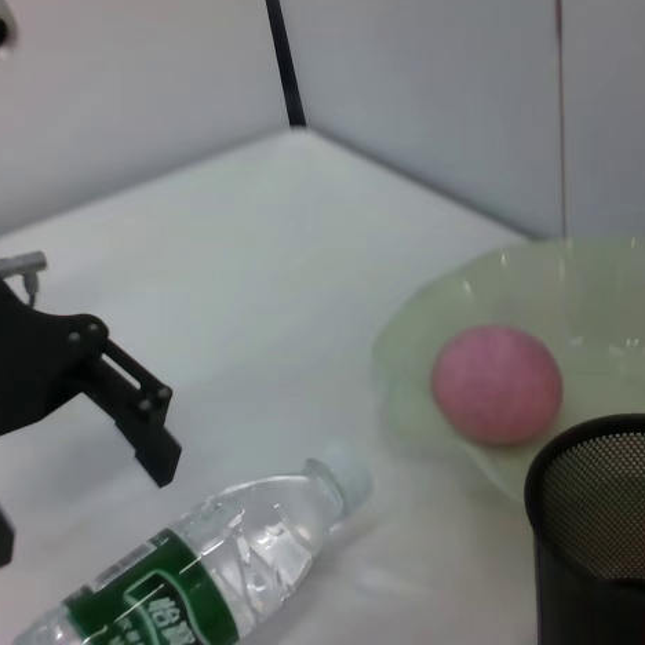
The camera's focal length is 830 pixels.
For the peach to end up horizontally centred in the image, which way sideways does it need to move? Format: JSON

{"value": "left"}

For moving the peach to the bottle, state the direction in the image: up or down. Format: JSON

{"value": "down"}

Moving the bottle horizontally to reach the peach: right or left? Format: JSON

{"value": "right"}

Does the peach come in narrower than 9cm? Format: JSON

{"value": true}

